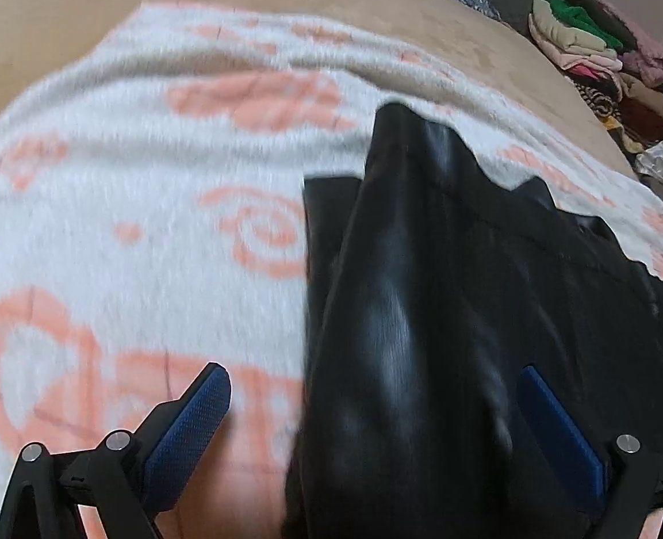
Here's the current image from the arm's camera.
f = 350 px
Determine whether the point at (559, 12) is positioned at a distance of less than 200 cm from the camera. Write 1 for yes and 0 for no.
1
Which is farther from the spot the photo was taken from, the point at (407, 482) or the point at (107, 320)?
The point at (107, 320)
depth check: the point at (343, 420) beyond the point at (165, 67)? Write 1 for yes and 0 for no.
0
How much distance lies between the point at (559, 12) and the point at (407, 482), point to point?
191.6 cm
